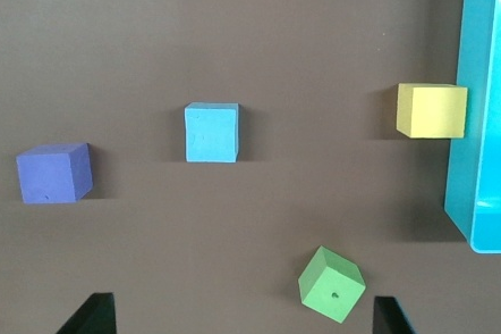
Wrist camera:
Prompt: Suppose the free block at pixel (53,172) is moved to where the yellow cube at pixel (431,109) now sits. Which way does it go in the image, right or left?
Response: right

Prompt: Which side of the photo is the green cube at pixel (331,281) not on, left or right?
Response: left

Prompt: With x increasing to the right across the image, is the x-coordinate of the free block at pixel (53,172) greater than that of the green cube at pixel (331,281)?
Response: no

